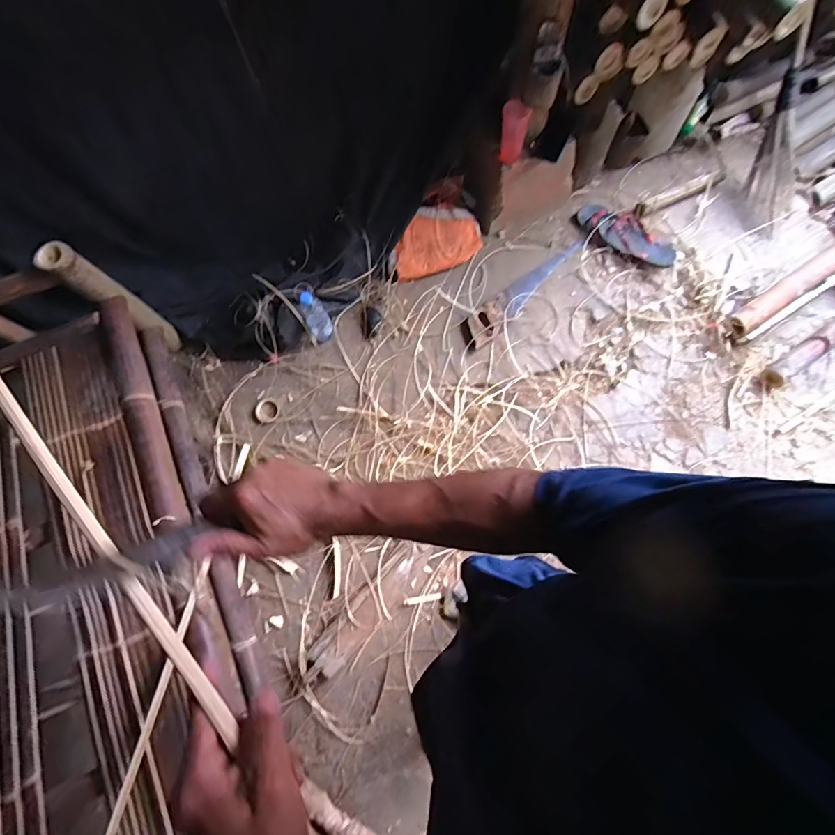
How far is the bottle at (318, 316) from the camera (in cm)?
139.8
